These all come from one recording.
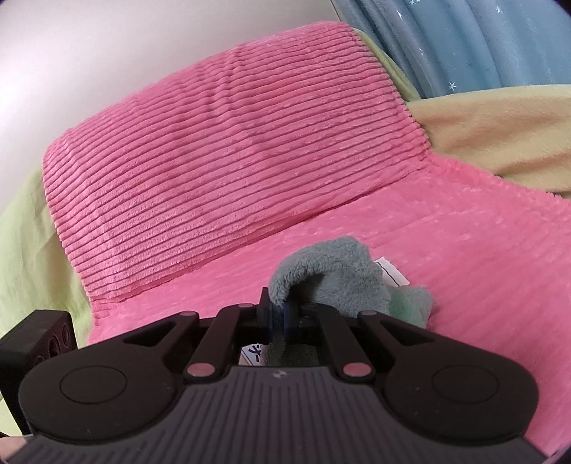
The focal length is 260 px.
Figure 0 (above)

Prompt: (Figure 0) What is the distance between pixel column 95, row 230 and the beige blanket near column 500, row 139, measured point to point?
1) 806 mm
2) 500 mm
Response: 1

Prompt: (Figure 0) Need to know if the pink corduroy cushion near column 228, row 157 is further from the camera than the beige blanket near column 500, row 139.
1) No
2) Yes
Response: 2

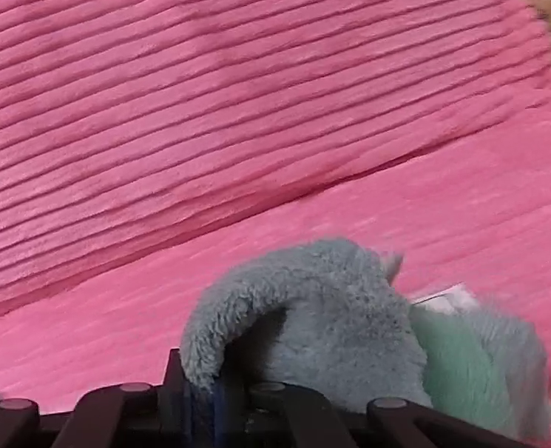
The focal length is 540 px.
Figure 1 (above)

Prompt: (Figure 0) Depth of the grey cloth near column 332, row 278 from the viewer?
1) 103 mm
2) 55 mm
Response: 1

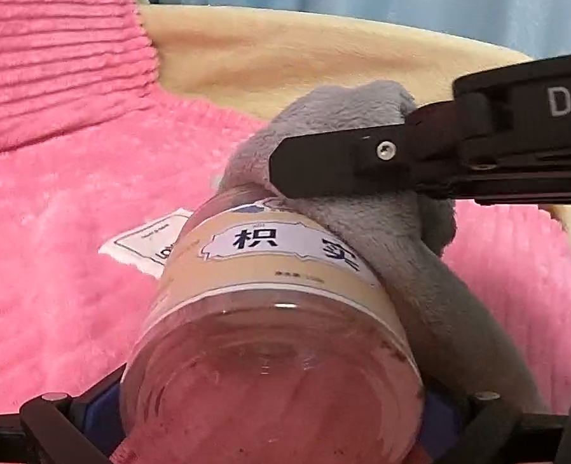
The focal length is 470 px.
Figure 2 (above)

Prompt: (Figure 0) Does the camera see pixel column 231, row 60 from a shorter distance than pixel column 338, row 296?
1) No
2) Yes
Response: 1

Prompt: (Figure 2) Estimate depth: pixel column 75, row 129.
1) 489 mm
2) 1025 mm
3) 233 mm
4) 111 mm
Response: 1

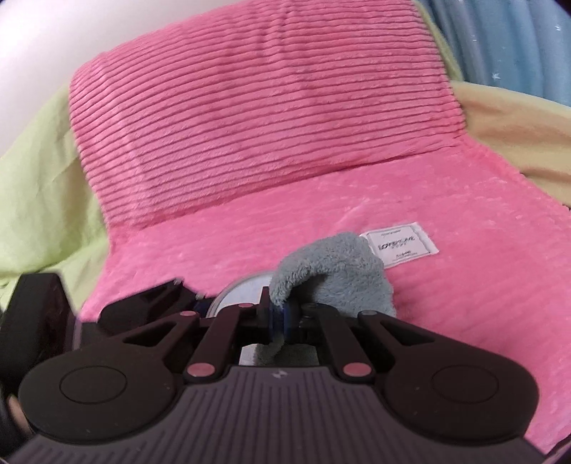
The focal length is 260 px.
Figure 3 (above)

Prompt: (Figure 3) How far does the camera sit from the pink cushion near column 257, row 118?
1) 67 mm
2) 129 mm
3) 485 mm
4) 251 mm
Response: 3

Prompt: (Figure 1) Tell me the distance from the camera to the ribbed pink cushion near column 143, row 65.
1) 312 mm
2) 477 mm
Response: 2

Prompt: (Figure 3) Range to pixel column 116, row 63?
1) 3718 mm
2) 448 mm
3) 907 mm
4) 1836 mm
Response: 2

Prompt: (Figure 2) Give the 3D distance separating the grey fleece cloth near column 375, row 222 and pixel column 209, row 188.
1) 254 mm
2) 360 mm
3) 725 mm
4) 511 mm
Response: 1

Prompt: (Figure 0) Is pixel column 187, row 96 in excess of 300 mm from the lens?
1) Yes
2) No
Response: 1

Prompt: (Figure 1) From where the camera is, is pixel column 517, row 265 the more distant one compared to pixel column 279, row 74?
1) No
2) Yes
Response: 1

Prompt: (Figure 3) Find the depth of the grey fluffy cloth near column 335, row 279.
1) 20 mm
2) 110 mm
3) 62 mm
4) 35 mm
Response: 2

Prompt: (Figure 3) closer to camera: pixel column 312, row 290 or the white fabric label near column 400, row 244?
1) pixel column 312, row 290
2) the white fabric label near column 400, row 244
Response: 1

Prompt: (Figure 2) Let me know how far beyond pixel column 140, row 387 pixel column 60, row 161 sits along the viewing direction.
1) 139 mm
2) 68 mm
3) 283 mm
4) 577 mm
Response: 3

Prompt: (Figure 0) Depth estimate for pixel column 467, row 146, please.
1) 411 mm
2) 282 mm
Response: 1

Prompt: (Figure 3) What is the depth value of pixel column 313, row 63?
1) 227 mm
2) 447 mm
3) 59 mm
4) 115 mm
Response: 2

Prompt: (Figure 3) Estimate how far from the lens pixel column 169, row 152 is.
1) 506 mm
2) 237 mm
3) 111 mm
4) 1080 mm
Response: 1

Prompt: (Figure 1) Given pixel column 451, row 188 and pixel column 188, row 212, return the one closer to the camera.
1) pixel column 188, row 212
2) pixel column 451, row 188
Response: 2

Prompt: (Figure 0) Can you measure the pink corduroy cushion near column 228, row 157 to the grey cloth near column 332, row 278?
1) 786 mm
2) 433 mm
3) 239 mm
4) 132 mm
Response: 2

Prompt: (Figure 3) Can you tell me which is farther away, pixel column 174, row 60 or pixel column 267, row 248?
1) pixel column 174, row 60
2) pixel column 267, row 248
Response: 1

